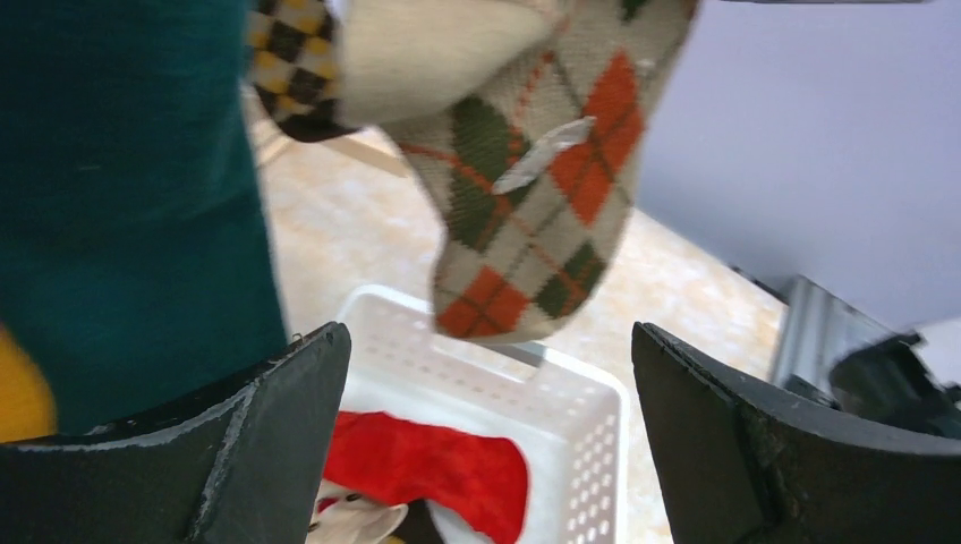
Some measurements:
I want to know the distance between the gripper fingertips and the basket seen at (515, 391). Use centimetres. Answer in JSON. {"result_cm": 24.0}
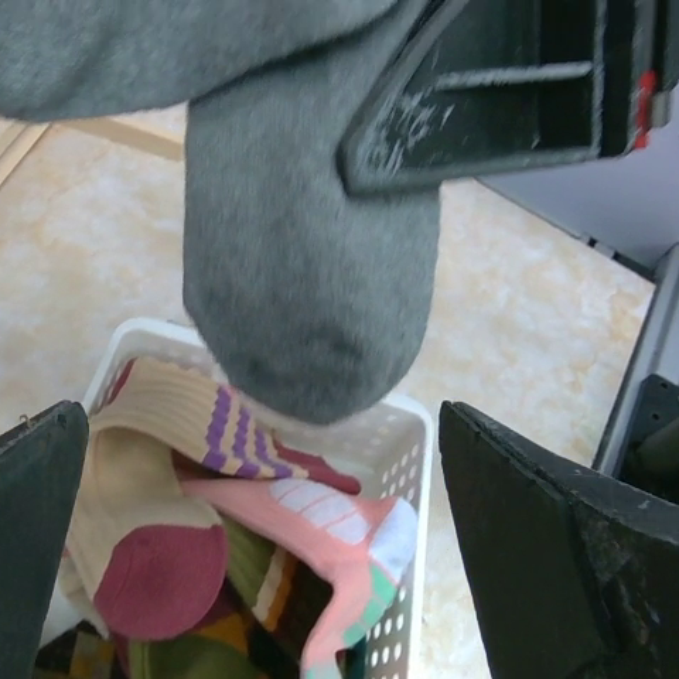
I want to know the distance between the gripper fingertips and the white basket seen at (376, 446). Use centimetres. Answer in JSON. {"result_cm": 29.3}
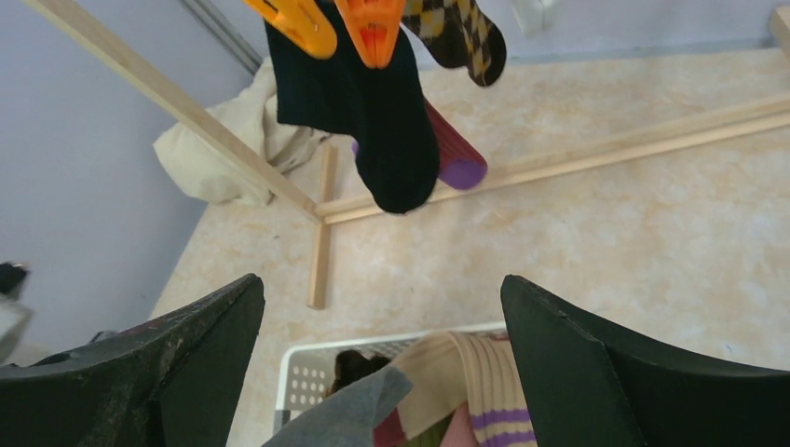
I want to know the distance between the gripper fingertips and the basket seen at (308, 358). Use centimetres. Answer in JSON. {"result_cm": 34.0}
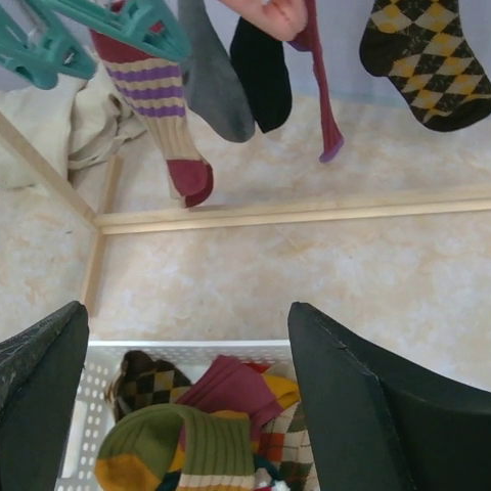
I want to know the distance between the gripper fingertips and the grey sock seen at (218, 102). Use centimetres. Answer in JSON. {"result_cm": 35.6}
